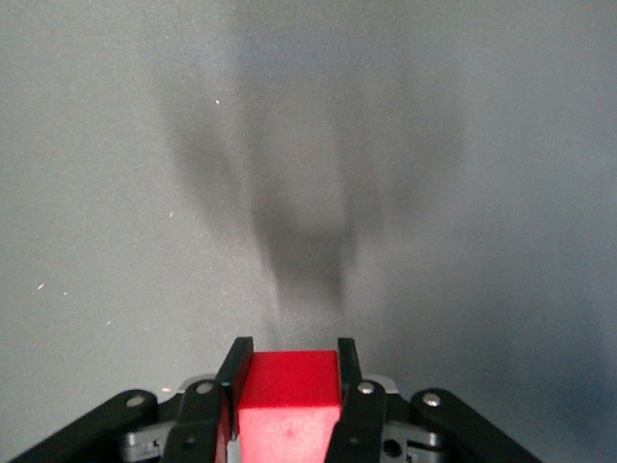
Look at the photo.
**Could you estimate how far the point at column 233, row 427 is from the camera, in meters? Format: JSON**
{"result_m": 0.123}

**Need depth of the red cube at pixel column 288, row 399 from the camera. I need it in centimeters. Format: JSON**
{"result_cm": 12.3}

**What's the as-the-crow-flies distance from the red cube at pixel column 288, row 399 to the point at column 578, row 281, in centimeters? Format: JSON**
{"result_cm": 18.8}

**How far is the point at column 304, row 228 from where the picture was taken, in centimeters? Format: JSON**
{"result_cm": 19.3}

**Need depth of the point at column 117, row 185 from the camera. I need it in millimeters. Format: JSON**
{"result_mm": 180}

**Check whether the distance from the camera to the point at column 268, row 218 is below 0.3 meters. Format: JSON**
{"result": true}

